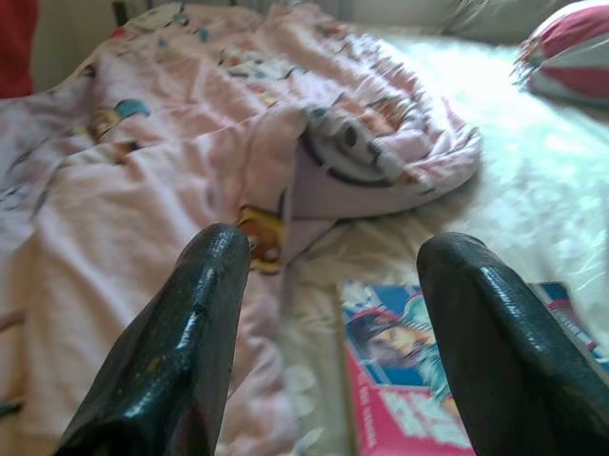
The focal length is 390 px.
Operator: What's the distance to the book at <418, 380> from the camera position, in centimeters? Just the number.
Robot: 27
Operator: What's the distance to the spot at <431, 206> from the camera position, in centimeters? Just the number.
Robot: 47
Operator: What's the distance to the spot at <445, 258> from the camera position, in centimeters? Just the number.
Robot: 9
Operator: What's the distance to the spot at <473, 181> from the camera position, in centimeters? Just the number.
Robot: 53
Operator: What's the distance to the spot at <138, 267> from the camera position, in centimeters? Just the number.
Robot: 26
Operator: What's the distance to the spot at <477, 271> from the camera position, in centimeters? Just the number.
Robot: 8
